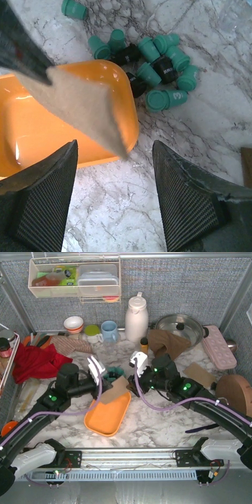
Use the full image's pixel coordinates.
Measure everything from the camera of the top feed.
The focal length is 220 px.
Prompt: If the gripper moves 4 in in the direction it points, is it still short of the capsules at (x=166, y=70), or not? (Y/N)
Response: Y

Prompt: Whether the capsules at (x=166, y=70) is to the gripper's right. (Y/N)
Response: Y

